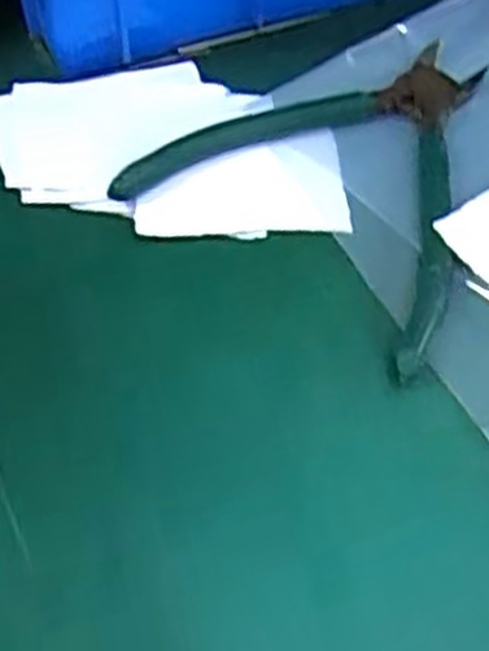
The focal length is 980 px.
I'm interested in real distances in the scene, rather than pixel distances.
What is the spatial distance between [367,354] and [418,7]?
0.162 m

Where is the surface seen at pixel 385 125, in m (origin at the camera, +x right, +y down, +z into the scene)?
(0.053, -0.074, 0.357)

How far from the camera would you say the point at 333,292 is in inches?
12.70

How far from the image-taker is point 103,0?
368 millimetres

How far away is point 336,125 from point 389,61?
0.042 m

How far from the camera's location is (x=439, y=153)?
1.116ft

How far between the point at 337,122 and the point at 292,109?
0.058ft

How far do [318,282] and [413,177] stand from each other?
0.052m

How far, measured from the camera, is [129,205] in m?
0.333

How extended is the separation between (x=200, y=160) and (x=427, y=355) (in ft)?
0.358

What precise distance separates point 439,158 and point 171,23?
0.126 m

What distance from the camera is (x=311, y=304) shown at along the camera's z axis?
32.1 centimetres

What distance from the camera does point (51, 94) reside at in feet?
1.204

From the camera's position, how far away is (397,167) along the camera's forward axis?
0.341 meters

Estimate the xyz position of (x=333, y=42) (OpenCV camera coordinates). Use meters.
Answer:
(0.035, -0.110, 0.375)

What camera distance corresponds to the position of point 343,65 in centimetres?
37.1

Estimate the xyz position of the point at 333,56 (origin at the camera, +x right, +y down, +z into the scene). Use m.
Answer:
(0.034, -0.104, 0.371)

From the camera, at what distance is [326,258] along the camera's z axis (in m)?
0.330
